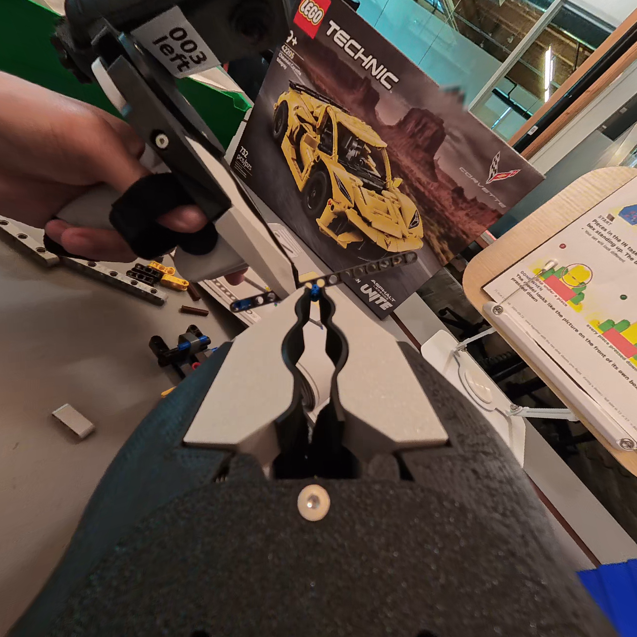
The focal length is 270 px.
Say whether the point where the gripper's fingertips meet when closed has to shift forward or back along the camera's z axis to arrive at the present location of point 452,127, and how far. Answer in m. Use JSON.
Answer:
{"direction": "forward", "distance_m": 0.163}

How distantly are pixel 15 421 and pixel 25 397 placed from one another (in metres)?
0.01

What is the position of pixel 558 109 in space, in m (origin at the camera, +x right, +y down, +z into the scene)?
(0.973, -0.846, 1.081)

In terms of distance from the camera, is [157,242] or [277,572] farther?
[157,242]

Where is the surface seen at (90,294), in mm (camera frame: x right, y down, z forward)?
(-180, -19, 212)

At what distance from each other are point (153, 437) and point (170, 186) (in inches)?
4.73

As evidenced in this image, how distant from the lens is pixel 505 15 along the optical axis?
116.76 inches

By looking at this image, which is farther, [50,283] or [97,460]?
[50,283]

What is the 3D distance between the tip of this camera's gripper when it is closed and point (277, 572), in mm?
124

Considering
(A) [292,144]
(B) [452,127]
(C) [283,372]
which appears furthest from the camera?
(A) [292,144]

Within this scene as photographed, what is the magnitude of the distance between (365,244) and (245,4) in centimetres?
29.9

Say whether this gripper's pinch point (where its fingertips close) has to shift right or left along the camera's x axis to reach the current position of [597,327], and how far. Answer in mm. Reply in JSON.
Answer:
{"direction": "right", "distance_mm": 336}

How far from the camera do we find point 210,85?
37.3cm

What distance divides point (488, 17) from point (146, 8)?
484.4 cm

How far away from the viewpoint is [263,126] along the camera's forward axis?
0.42 metres

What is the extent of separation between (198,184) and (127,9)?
0.300 feet

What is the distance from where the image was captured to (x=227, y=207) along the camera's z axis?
13.3 centimetres

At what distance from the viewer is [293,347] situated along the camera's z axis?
0.331 ft

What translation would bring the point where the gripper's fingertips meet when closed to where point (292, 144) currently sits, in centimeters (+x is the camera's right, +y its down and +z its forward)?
(-3.9, -25.0, 25.6)

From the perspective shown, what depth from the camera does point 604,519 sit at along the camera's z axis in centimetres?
44.8

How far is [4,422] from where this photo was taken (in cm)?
14.5

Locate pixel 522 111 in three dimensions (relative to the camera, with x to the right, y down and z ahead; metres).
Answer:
(2.678, -2.713, 3.511)

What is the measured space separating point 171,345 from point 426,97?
0.39 m

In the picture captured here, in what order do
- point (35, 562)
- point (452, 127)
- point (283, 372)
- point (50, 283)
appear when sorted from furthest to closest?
point (452, 127)
point (50, 283)
point (35, 562)
point (283, 372)

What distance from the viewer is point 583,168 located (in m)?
2.85

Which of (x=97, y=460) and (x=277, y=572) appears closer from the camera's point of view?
(x=277, y=572)

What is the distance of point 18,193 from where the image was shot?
146 millimetres
